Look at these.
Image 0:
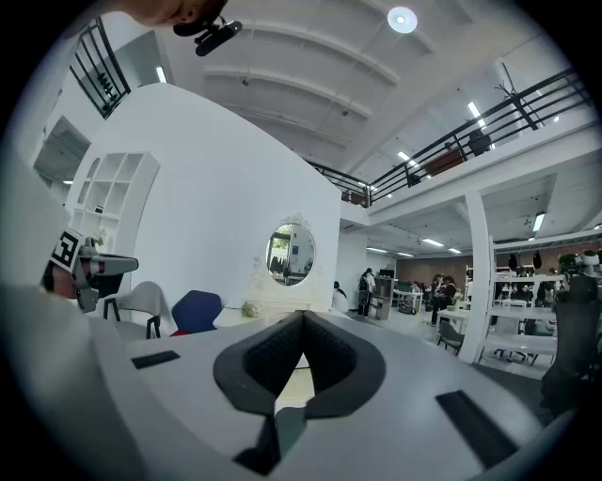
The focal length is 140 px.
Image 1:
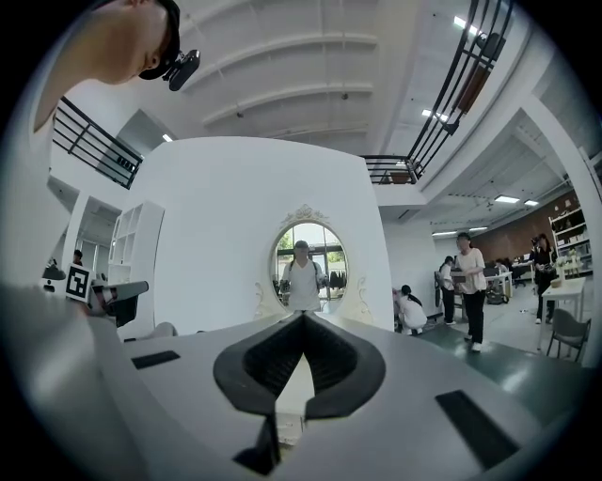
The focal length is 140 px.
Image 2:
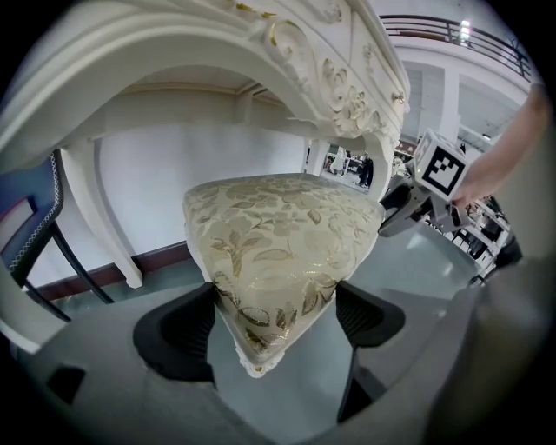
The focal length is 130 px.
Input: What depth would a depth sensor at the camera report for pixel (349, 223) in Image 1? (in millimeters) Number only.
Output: 820
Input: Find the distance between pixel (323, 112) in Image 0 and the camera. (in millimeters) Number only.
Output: 3776
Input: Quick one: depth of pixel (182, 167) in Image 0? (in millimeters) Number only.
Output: 986
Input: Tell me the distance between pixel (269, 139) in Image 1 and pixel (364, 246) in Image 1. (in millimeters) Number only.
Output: 1210
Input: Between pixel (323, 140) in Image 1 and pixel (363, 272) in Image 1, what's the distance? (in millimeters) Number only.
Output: 5568
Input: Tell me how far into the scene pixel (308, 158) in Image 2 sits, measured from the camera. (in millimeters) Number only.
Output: 678
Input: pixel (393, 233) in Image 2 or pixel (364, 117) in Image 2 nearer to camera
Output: pixel (364, 117) in Image 2
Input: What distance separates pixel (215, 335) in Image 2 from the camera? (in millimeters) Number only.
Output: 299
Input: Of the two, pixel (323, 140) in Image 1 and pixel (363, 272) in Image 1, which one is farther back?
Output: pixel (323, 140) in Image 1
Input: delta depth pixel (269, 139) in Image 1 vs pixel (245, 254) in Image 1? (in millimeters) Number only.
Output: 261
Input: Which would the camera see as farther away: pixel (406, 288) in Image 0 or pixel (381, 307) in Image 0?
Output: pixel (406, 288) in Image 0
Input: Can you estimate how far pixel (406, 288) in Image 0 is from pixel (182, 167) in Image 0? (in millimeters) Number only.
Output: 7010
